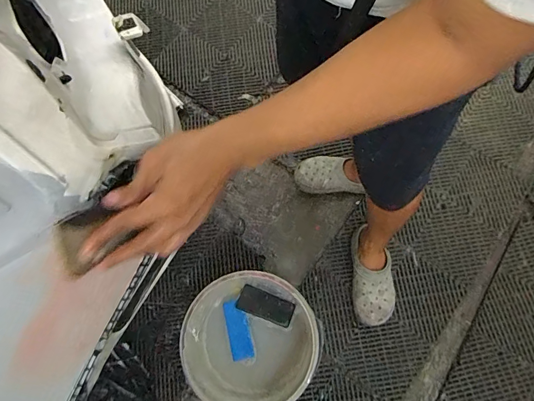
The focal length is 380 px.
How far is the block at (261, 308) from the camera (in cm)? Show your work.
Endpoints: (239, 295), (292, 316)
Actual size ≈ 15.0 cm
Size in the image = √((292 - 239)² + (316 - 295)²) = 57 px
Depth = focal length × actual size / size in the image = 380 × 15.0 / 57 = 100.0 cm
